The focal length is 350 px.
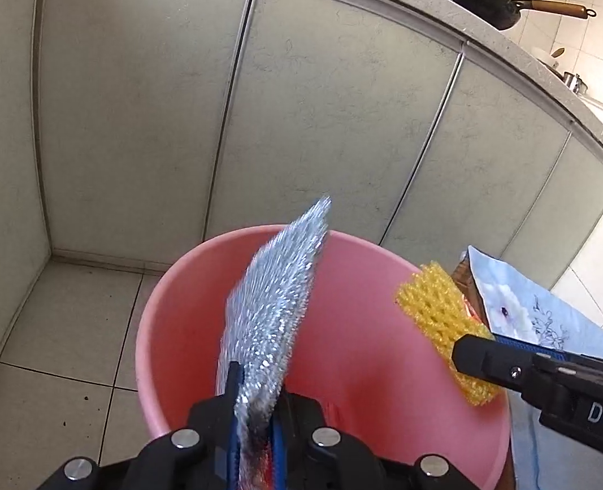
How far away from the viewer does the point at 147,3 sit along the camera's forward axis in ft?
1.42

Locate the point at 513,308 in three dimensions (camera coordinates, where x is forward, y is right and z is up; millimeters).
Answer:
(286, 206, -53)

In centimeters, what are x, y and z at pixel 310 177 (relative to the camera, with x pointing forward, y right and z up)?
(68.7, 2.0, 13.4)

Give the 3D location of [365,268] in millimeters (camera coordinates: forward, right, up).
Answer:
(273, 51, -18)

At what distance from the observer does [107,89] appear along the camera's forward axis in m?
0.51

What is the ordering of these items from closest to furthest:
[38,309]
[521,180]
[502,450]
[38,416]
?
1. [502,450]
2. [38,416]
3. [38,309]
4. [521,180]

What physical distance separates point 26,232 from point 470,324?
760 mm

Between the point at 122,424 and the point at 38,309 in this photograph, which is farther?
the point at 38,309

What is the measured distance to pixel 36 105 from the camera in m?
0.48

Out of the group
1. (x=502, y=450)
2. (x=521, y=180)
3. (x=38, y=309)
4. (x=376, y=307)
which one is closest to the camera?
(x=502, y=450)

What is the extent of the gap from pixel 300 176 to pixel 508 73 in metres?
0.51

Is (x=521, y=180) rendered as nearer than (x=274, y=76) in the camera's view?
No

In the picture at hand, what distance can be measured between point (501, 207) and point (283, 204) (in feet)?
1.81

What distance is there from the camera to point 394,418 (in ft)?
0.85

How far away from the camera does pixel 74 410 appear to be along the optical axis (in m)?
0.48

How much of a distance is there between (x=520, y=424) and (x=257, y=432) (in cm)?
19.3

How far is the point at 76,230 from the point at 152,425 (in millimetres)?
728

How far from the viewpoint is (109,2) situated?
415 millimetres

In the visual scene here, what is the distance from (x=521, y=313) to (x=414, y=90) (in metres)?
0.47

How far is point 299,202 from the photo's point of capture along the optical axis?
0.72m

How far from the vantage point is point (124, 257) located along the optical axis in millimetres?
738

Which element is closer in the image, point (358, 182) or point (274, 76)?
point (274, 76)

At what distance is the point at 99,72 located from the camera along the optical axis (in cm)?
48.7
